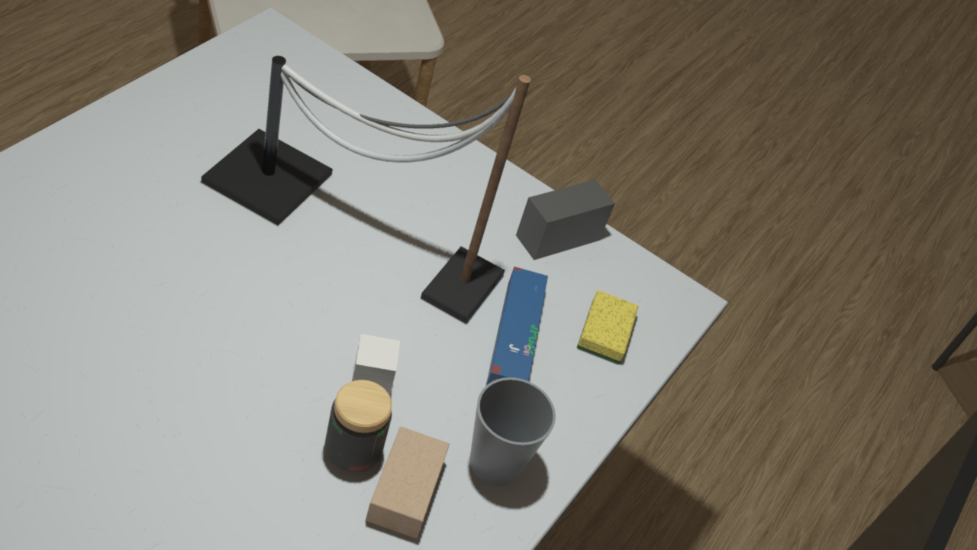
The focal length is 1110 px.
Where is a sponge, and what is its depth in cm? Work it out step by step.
Pixel: (607, 327)
Edge pixels: (586, 319), (629, 334)
Size in pixels = √((629 − 586)² + (334 − 319)²) = 46 px
Actual size ≈ 5.9 cm
Depth = focal length × actual size ÷ size in pixels = 1110 × 5.9 ÷ 46 = 142.4 cm
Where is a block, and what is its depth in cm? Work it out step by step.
Pixel: (564, 219)
Edge pixels: (516, 233), (614, 203)
Size in pixels = √((614 − 516)² + (233 − 203)²) = 102 px
Actual size ≈ 14.2 cm
Depth = focal length × actual size ÷ size in pixels = 1110 × 14.2 ÷ 102 = 154.5 cm
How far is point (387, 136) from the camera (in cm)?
163.8
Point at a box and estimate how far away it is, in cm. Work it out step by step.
Pixel: (518, 326)
Edge pixels: (498, 325), (536, 333)
Size in pixels = √((536 − 498)² + (333 − 325)²) = 39 px
Actual size ≈ 4.9 cm
Depth = focal length × actual size ÷ size in pixels = 1110 × 4.9 ÷ 39 = 139.5 cm
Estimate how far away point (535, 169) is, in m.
2.71
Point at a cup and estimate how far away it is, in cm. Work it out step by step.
Pixel: (513, 422)
Edge pixels: (506, 484), (520, 379)
Size in pixels = √((520 − 506)² + (484 − 379)²) = 106 px
Actual size ≈ 12.2 cm
Depth = focal length × actual size ÷ size in pixels = 1110 × 12.2 ÷ 106 = 127.8 cm
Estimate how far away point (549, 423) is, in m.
1.24
